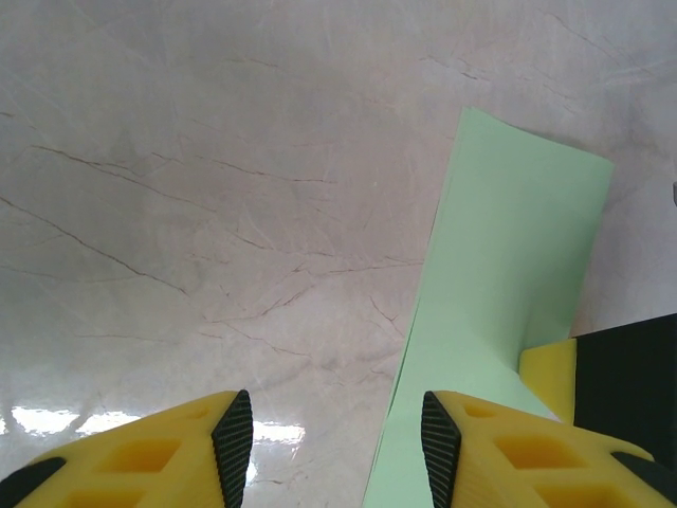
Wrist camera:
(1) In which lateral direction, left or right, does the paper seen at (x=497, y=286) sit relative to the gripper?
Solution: Right for the paper seen at (x=497, y=286).
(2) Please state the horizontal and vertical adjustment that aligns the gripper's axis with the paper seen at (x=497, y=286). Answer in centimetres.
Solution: It's 8.0 cm to the right and 3.0 cm down.
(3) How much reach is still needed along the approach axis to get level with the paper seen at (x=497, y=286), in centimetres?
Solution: Close to 10.8 cm.
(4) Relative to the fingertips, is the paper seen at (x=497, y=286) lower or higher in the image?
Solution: In the image, the paper seen at (x=497, y=286) appears higher than the fingertips.
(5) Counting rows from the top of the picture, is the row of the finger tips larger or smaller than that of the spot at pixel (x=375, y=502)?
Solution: The row number is smaller for the finger tips.
